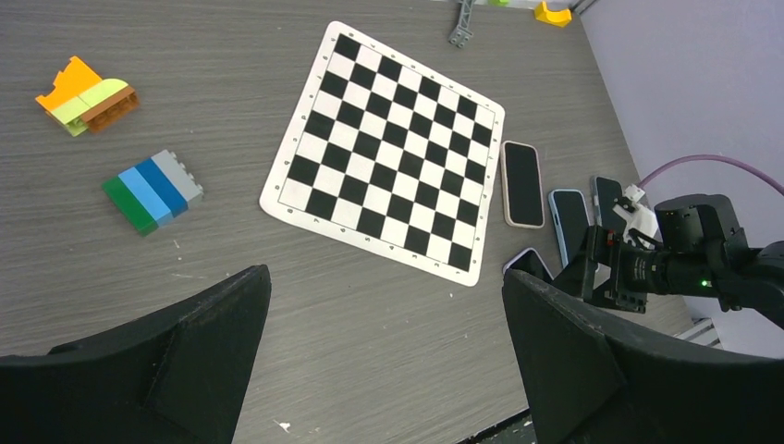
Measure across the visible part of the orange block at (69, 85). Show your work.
Real size ≈ 6.7 cm
Endpoints: (47, 110), (88, 66)
Size in the image = √((88 - 47)² + (110 - 66)²) = 60 px
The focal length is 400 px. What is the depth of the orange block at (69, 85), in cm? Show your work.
Depth = focal length × real size / size in the image = 400 × 6.7 / 60 = 44.7 cm
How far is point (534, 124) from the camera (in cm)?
74.5
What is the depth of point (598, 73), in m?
0.862
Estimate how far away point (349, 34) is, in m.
0.632
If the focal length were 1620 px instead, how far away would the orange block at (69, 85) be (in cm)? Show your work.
Depth = focal length × real size / size in the image = 1620 × 6.7 / 60 = 180.9 cm
